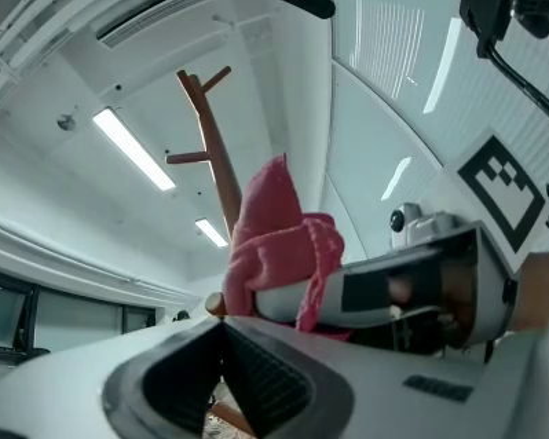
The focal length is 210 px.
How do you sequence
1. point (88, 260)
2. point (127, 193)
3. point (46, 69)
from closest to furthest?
point (46, 69)
point (88, 260)
point (127, 193)

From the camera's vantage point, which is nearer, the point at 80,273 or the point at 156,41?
the point at 156,41

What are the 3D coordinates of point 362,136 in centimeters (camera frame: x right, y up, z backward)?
(57.5, 51.2, -129.4)

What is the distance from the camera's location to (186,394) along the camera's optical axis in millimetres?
71

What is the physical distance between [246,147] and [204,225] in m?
1.368

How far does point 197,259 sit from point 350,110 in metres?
4.513

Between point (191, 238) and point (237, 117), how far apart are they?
289.7cm

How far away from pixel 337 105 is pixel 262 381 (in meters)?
1.653

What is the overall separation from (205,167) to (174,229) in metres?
1.653

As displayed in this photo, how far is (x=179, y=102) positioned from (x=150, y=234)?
271.9cm

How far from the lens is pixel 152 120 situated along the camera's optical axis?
192.7 centimetres

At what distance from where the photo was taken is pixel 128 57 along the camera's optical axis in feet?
4.112

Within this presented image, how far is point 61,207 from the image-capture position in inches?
68.02

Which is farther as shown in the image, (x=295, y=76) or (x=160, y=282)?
(x=160, y=282)

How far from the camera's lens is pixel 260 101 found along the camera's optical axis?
7.567ft

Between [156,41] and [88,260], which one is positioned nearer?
[156,41]

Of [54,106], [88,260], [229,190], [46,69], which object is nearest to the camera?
[229,190]

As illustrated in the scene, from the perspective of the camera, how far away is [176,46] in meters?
1.392

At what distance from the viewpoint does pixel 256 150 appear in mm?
2930

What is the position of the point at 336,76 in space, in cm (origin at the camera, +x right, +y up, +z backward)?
(44.9, 91.9, -123.9)

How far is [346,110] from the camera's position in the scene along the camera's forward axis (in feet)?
4.389

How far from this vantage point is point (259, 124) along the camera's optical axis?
8.459 feet

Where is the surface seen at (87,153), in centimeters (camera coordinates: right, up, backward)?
(-219.9, 82.5, -178.1)
